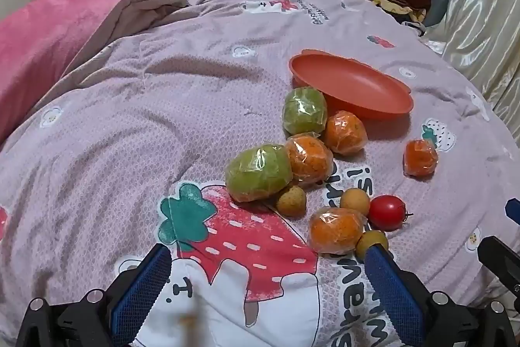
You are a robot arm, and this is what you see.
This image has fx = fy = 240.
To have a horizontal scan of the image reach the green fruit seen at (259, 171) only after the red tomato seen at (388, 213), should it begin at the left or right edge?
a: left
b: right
b
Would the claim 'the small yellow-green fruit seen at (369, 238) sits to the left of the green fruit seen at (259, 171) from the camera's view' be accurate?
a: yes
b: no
b
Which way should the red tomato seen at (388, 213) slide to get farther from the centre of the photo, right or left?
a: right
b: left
a
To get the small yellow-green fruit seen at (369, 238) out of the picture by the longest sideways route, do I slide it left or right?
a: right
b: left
b
